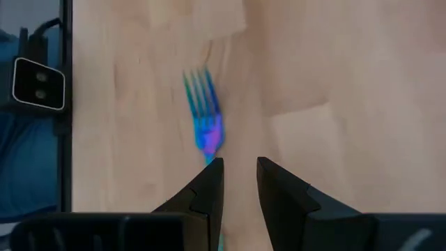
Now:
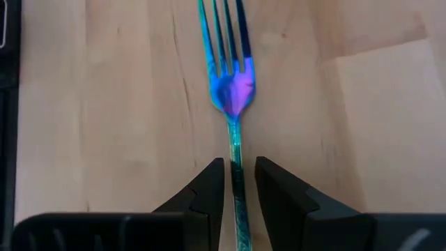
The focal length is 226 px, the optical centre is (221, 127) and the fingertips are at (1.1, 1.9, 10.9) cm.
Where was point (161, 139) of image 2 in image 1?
[164, 170]
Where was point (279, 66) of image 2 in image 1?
[237, 121]
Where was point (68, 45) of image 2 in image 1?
[104, 104]
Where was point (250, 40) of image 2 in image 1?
[220, 104]
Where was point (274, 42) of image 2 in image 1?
[234, 105]
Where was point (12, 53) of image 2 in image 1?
[67, 110]
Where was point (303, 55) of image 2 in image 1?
[252, 114]
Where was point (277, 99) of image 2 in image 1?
[237, 143]
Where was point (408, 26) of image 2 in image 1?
[319, 95]
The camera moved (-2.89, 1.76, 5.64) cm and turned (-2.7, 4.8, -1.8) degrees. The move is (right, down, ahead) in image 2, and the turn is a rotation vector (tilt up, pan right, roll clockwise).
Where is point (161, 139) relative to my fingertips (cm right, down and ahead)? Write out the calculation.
In image 1: (164, 170)
Lens distortion: small
Corrected for the turn = (164, 170) rotated by (2.7, -4.8, 1.8) degrees = (143, 158)
Parallax in y = 158 - 139 = 19 px
Pixels from centre = 158 - 127 = 31 px
Depth = (focal length * move down - pixels from centre * move ahead) / parallax = (226 * 1.76 - 31 * 5.64) / 19 = (397.76 - 174.84) / 19 = 222.92 / 19 = 11.7 cm
Right of the camera = (x - centre x) * depth / focal length = (161 - 221) * 11.7 / 226 = -3.1 cm
Down from the camera = (y - centre y) * depth / focal length = (139 - 127) * 11.7 / 226 = 0.6 cm
From the fingertips = (right, down, depth) - fingertips = (-3.1, 0.6, 11.7) - (1.1, 1.9, 10.9) = (-4.2, -1.3, 0.8) cm
Would the fingertips close on that exact spot? maybe
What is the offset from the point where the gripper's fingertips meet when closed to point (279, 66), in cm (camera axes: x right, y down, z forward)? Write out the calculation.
In image 1: (237, 121)
Lens distortion: small
Corrected for the turn = (237, 121) rotated by (2.7, -4.8, 1.8) degrees = (218, 111)
Parallax in x = 218 - 279 = -61 px
Pixels from centre = 218 - 221 = -3 px
Depth = (focal length * move right - pixels from centre * move ahead) / parallax = (226 * (-2.89) - (-3) * 5.64) / (-61) = (-653.14 - (-16.92)) / (-61) = -636.22 / (-61) = 10.4 cm
Right of the camera = (x - centre x) * depth / focal length = (279 - 221) * 10.4 / 226 = 2.7 cm
Down from the camera = (y - centre y) * depth / focal length = (66 - 127) * 10.4 / 226 = -2.8 cm
From the fingertips = (right, down, depth) - fingertips = (2.7, -2.8, 10.4) - (1.1, 1.9, 10.9) = (1.6, -4.7, -0.5) cm
Would the fingertips close on that exact spot? no
